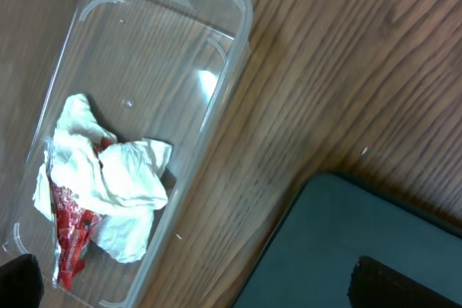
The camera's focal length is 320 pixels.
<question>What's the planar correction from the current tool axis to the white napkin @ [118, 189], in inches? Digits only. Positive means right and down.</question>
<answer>(-2.4, 2.5)</answer>
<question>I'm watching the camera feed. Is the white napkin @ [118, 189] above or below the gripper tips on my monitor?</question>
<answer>above</answer>
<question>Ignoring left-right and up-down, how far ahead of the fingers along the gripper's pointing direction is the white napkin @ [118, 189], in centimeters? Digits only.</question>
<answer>15.2</answer>
